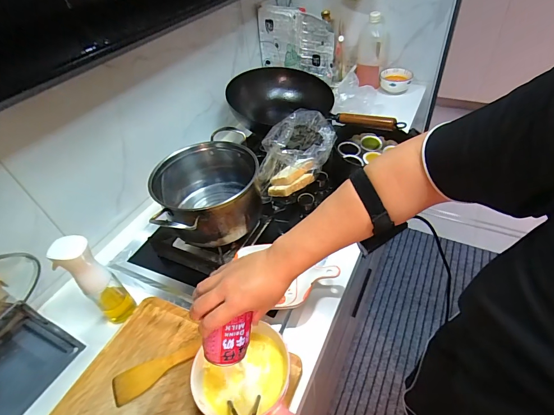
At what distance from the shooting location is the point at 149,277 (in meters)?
0.753

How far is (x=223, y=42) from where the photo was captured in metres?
1.043

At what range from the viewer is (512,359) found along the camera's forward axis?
24.3cm

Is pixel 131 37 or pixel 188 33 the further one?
pixel 188 33

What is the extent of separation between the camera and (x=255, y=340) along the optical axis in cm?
55.9

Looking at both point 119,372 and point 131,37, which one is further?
point 131,37

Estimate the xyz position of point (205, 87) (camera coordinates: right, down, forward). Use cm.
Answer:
(-21.9, -37.4, 102.0)

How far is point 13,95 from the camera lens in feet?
1.655

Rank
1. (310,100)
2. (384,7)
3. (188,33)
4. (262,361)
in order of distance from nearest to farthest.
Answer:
(262,361), (188,33), (310,100), (384,7)

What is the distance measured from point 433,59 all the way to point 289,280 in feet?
4.515

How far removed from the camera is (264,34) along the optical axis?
1.170 metres

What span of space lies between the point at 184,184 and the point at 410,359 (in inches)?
45.82

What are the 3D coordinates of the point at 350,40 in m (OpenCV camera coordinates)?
(0.308, -0.695, 1.320)

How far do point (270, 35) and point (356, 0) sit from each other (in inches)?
13.88

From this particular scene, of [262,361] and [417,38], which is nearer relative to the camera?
[262,361]

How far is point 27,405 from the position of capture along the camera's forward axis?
60.2 cm

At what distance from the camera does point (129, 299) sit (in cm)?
68.5

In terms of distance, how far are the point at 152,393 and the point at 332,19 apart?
1393mm

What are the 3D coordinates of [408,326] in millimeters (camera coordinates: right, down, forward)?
(596, 539, 1417)

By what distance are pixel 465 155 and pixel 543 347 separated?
16.9 cm

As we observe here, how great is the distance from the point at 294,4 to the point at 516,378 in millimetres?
1553

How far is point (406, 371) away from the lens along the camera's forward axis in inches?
50.53

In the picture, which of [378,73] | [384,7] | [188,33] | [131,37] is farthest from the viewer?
[378,73]
